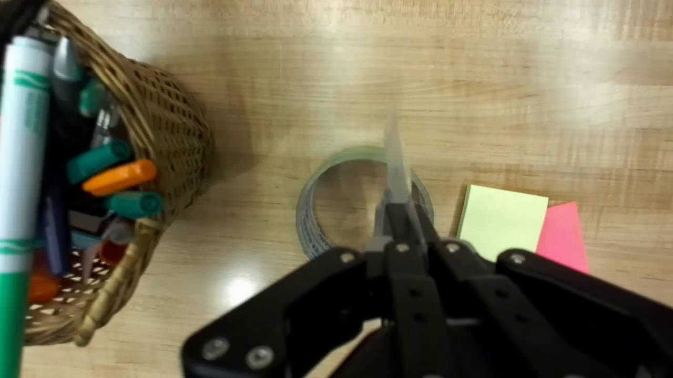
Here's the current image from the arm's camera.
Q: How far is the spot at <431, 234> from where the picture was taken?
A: 5.5 in
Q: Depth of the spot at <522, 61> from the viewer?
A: 9.8 in
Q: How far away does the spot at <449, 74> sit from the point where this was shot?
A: 10.1 in
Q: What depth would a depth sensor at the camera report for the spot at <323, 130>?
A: 10.7 in
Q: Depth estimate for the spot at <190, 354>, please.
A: 3.1 in
